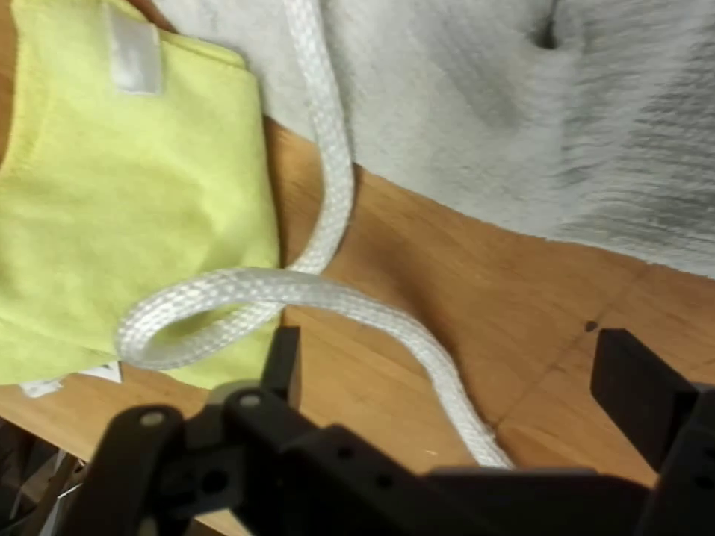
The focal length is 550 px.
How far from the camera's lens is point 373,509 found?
0.078 meters

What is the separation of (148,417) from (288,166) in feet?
0.552

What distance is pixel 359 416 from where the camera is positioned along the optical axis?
32.3 centimetres

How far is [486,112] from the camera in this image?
0.211 meters

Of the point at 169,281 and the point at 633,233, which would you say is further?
the point at 169,281

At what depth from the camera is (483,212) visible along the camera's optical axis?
9.37 inches

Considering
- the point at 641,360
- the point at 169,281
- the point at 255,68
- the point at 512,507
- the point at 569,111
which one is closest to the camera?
the point at 512,507

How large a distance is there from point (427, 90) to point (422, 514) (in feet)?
0.564

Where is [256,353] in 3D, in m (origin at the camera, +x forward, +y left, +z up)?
(0.293, 0.054, -0.046)

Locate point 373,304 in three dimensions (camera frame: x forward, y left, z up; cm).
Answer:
(23.7, -0.7, -1.6)

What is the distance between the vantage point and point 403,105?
21.9cm

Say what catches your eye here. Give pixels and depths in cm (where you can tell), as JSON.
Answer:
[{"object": "whitish knit towel", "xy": [462, 112], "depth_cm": 21.2}, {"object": "yellow cloth", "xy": [127, 187], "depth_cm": 24.6}, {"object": "thick white rope", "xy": [427, 345]}]

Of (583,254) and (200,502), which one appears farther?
(583,254)

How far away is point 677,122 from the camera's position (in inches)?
7.72

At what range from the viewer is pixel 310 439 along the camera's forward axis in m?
0.094

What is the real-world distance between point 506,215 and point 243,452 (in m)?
0.161

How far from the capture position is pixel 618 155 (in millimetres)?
209

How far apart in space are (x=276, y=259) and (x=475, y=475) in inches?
7.39
